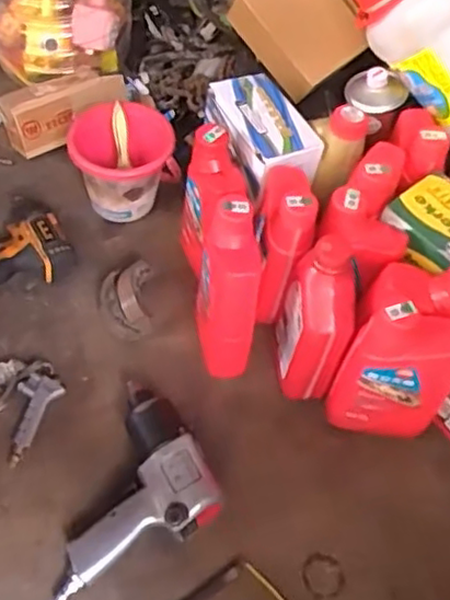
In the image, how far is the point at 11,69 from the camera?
1184 millimetres

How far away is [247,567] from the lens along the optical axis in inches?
30.86

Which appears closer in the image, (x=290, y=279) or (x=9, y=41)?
(x=290, y=279)

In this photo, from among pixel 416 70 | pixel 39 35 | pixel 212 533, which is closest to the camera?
pixel 212 533

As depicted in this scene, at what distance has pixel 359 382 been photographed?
791 millimetres

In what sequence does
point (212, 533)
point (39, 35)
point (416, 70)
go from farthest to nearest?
1. point (39, 35)
2. point (416, 70)
3. point (212, 533)

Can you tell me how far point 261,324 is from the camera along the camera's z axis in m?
0.96

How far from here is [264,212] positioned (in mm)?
863

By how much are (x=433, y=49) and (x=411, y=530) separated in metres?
0.58

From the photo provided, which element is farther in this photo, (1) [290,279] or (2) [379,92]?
(2) [379,92]

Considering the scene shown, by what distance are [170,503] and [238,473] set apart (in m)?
0.13

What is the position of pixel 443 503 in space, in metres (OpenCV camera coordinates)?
(0.258, 0.239, 0.859)

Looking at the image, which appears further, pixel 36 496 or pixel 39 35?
pixel 39 35

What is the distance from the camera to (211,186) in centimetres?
85.6

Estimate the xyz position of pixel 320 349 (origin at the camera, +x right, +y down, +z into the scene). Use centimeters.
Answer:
(10.8, 5.5, 79.7)

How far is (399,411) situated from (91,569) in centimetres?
38.7

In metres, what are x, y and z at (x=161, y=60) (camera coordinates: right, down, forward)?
(-0.116, -0.438, 1.207)

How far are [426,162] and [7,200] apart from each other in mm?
625

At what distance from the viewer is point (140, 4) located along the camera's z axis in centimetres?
130.8

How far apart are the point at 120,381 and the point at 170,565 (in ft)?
0.76

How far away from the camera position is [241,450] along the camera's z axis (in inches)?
34.44

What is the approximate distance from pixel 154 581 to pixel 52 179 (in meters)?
0.62

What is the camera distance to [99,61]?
116.1 cm
